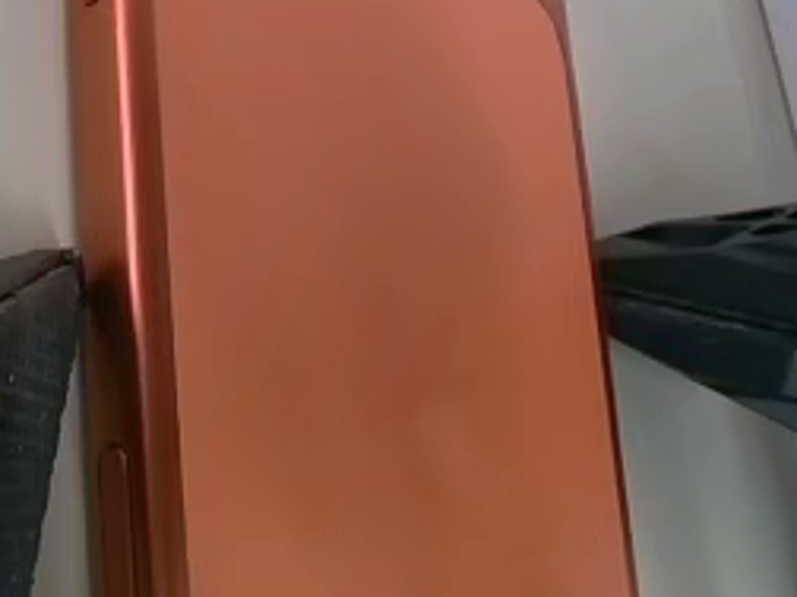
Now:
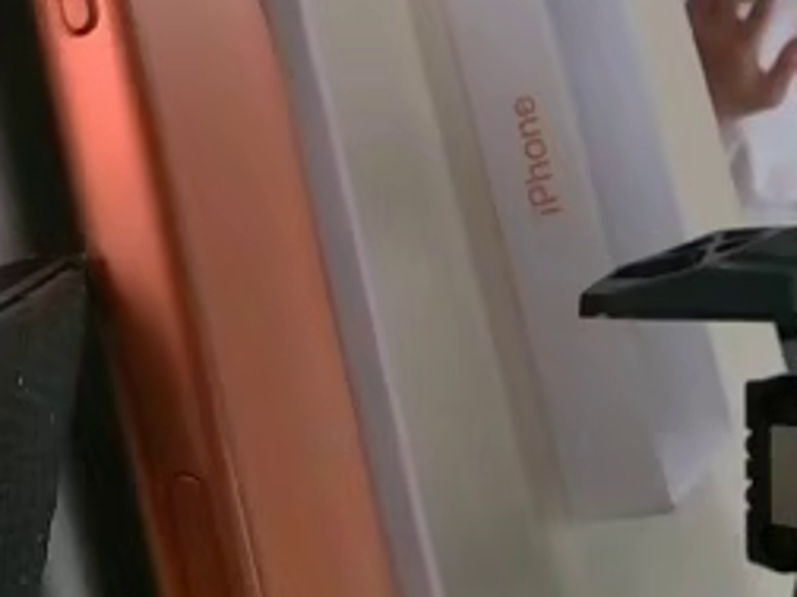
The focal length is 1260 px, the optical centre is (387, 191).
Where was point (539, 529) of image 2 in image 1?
out of view
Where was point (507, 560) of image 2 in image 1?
out of view
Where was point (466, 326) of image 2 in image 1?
out of view
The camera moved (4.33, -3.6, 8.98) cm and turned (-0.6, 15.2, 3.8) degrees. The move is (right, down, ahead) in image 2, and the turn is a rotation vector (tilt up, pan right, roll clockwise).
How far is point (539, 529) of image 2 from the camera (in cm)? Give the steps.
Match in image 1: out of view, so can't triangulate
Estimated depth ≈ 29.7 cm
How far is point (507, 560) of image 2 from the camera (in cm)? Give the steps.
Match in image 1: out of view, so can't triangulate
Estimated depth ≈ 27.3 cm
